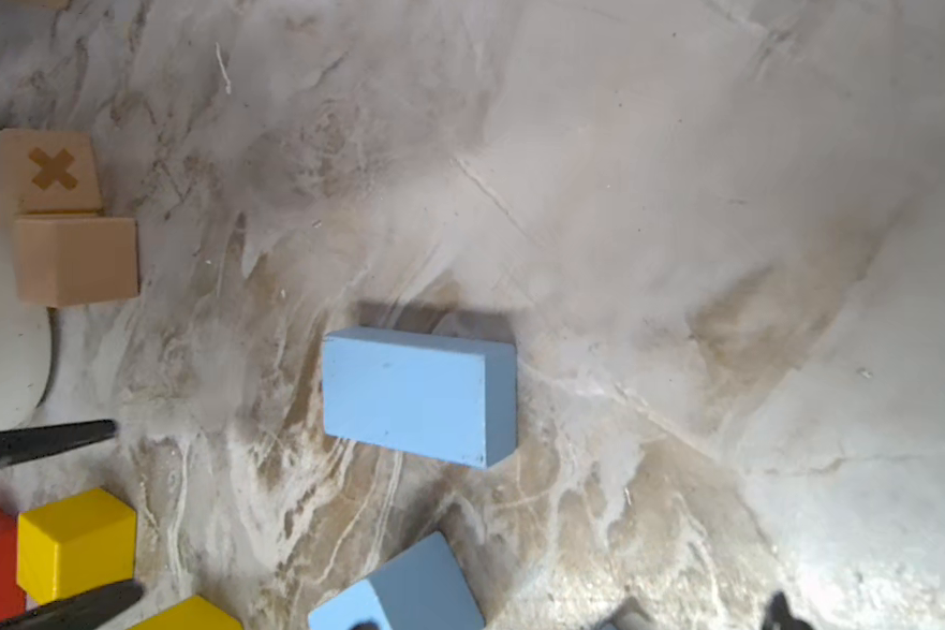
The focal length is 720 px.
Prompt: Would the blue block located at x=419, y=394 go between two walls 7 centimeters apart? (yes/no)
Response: yes

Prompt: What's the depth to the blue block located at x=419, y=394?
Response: 19.7 centimeters

